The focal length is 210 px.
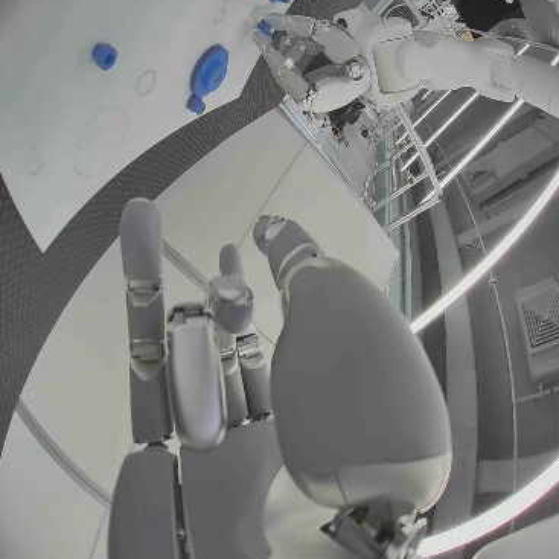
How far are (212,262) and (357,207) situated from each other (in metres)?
0.913

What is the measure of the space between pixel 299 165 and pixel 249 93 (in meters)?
0.770

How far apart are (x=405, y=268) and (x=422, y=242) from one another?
519mm

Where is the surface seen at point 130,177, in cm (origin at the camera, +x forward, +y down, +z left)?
(23.2, -11.7, 20.8)

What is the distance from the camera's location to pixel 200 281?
1082 millimetres

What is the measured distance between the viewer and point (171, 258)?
3.222 feet

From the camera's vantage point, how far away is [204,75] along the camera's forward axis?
0.663 feet

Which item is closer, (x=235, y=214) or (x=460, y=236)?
(x=235, y=214)

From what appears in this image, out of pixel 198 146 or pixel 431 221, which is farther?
pixel 431 221

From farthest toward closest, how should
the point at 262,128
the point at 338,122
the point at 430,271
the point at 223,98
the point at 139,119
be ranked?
the point at 430,271 > the point at 338,122 > the point at 262,128 > the point at 223,98 > the point at 139,119

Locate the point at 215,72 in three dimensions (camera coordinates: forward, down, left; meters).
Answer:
(0.203, -0.209, 0.081)

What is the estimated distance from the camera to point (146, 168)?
10.10 inches

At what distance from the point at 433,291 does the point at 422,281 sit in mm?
208

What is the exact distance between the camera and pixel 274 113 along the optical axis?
1048mm

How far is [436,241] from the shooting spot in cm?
211.2

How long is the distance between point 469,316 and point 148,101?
242.8 cm

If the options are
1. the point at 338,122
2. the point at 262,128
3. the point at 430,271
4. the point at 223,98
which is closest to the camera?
the point at 223,98

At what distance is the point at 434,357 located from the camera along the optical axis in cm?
169.6

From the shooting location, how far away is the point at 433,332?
1812 mm

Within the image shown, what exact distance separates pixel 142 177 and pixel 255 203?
0.817m

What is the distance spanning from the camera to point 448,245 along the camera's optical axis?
6.309 ft

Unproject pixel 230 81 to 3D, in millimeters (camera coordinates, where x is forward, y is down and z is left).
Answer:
(279, -265, 82)

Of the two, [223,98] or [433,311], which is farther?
[433,311]
